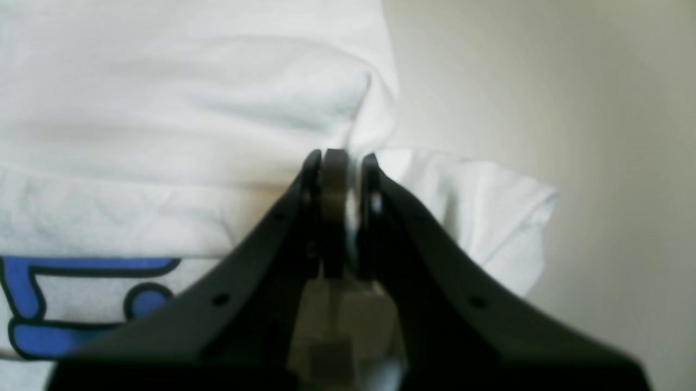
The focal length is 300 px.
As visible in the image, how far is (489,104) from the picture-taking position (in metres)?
0.148

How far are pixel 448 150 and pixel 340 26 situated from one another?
0.262 ft

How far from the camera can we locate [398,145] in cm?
13.5

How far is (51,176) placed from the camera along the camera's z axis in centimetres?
12.2

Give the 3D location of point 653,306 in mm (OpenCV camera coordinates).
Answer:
(161, 58, 155)

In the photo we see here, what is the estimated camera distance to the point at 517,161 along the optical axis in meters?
0.149

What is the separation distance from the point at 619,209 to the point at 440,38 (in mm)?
128

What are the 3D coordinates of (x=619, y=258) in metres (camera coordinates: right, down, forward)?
(0.140, 0.032, 0.153)

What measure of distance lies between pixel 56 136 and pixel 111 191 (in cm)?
3.3

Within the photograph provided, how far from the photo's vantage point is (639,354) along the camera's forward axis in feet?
0.503

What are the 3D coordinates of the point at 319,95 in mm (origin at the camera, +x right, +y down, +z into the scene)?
(-13, -43, 129)

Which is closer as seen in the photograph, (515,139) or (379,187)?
(379,187)

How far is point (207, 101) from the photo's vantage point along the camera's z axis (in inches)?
5.06

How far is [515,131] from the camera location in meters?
0.149

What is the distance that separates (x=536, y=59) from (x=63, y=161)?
22.4 cm

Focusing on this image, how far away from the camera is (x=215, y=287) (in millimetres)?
61

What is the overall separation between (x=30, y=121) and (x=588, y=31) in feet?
0.876

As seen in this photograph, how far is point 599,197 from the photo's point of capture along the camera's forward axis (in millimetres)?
153

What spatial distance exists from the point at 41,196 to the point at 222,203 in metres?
0.073

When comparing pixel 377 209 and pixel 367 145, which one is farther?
pixel 367 145

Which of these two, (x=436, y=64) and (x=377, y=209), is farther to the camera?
(x=436, y=64)
